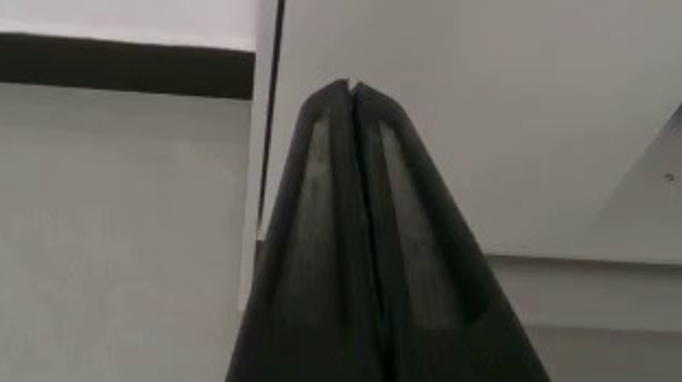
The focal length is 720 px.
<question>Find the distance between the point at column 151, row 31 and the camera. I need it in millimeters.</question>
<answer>That's 709 mm.</answer>
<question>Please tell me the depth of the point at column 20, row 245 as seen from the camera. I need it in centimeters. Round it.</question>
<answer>It's 66 cm away.</answer>
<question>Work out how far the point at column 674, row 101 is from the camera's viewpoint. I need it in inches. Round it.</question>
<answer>About 17 in.</answer>
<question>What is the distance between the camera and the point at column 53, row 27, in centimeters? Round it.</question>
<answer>70 cm from the camera.</answer>
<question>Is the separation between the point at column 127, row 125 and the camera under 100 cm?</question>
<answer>yes</answer>
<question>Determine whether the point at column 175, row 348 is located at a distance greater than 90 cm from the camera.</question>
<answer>no</answer>
